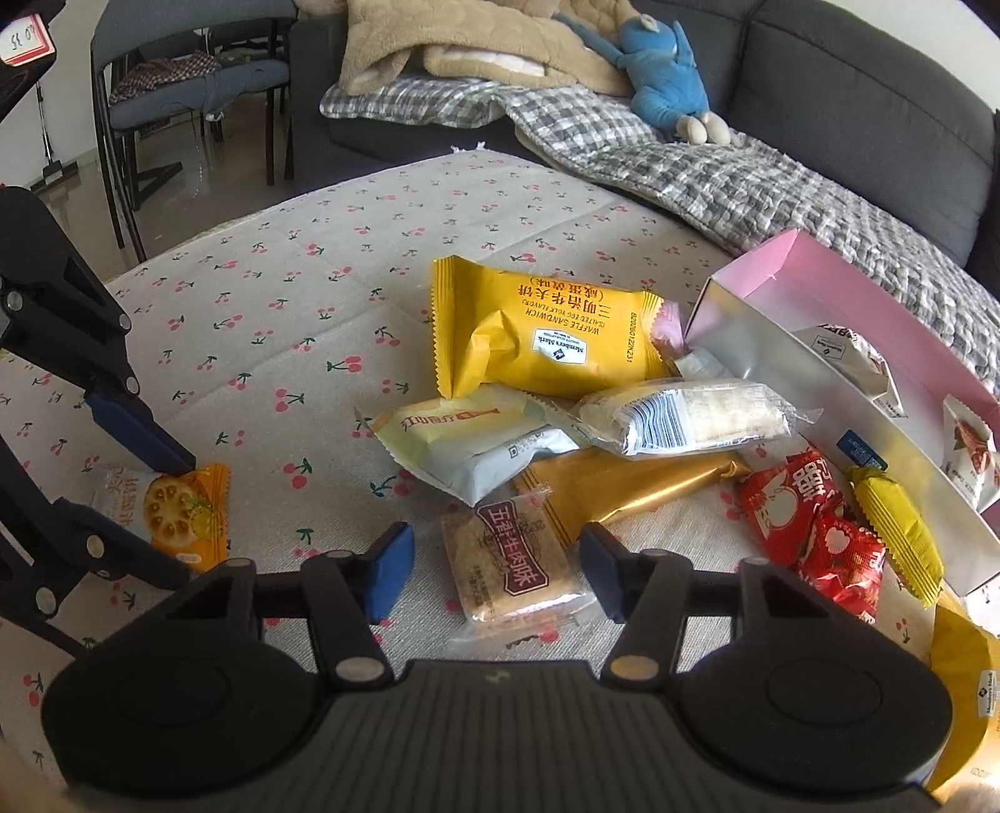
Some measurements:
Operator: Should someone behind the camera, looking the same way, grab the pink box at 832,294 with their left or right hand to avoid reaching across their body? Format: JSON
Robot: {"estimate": "right"}
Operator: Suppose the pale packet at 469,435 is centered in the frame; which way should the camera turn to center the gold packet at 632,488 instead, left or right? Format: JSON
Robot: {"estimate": "right"}
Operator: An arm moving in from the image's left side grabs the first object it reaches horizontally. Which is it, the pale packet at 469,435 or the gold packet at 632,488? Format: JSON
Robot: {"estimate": "the pale packet"}
